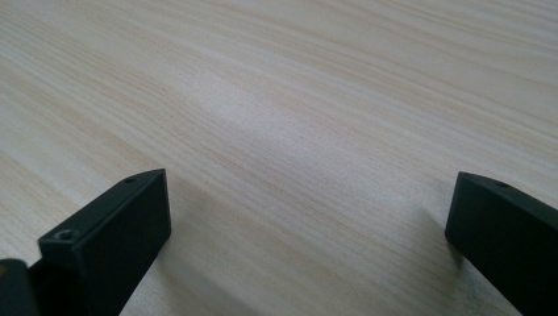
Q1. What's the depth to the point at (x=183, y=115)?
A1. The depth is 12.1 centimetres.

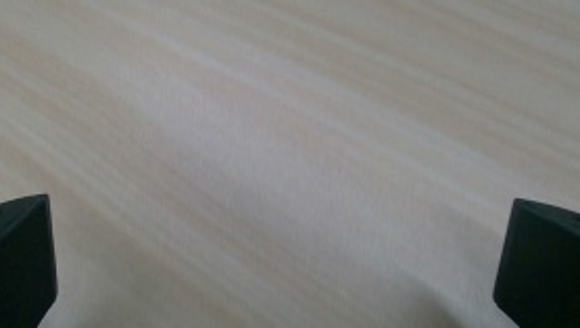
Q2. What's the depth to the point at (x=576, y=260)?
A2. The depth is 7.7 centimetres.

